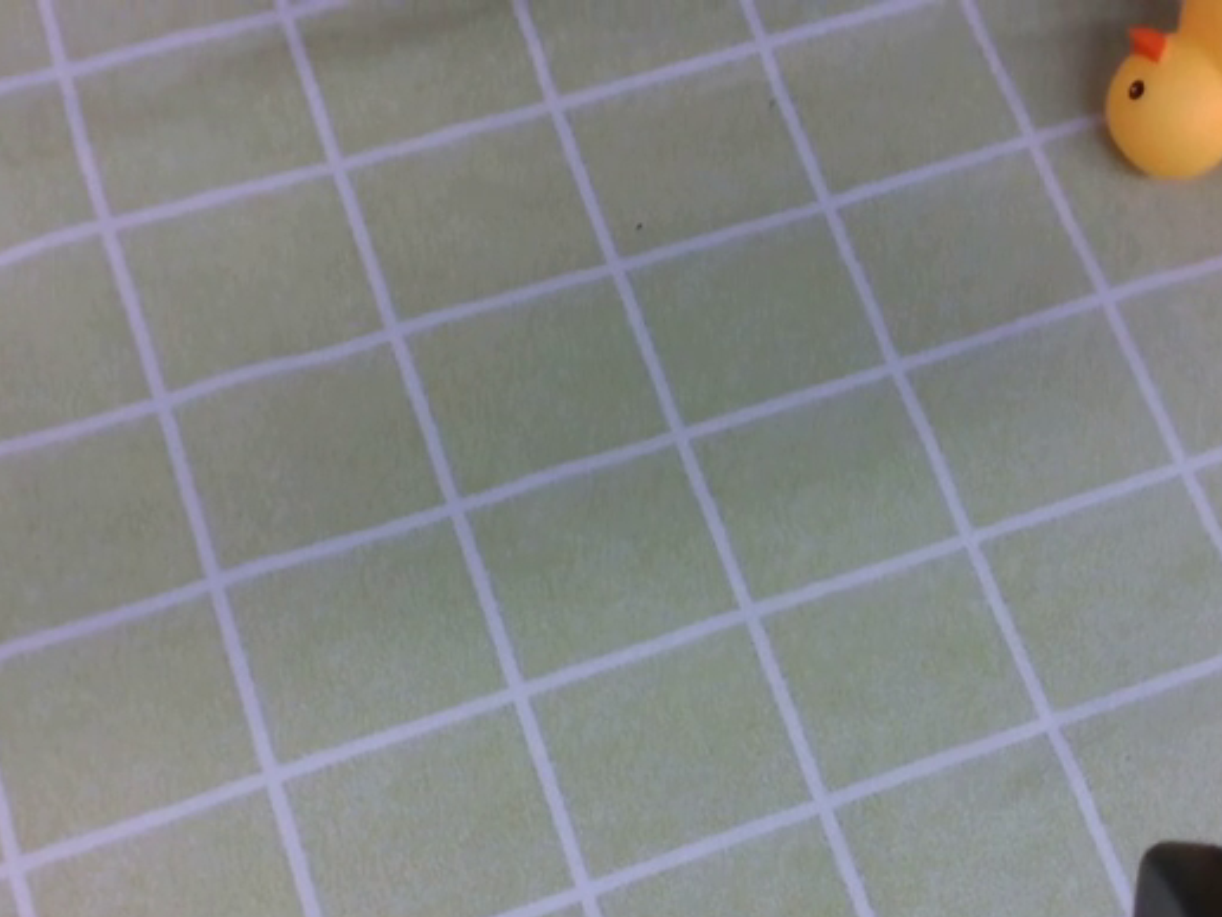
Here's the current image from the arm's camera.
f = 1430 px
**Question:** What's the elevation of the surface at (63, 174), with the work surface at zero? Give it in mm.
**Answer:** Around 0 millimetres.

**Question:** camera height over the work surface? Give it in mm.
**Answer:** Around 274 millimetres.

